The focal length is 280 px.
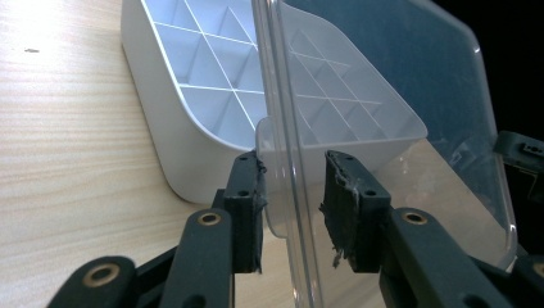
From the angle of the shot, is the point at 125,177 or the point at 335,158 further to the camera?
the point at 125,177

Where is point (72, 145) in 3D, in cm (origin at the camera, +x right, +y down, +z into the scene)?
(-14.0, -0.6, 19.4)

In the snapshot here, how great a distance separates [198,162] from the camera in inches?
6.98

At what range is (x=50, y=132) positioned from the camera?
192mm

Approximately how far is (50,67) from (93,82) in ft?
0.101

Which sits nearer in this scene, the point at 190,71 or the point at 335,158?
the point at 335,158

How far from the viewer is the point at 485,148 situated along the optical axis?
27.0 centimetres

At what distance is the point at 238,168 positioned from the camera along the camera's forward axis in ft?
0.304

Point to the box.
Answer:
(191,96)

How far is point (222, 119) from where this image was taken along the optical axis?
9.56 inches

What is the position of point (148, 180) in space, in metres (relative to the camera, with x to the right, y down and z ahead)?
(-0.093, 0.019, 0.208)

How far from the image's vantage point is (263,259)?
21.5cm

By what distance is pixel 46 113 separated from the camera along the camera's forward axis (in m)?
0.199

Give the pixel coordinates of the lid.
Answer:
(385,82)

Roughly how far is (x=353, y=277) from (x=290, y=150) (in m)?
0.059

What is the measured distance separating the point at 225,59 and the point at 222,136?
3.89 inches

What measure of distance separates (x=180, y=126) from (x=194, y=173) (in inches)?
1.30

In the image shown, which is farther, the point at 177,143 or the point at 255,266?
the point at 177,143

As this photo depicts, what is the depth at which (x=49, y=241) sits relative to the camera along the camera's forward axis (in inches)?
6.06
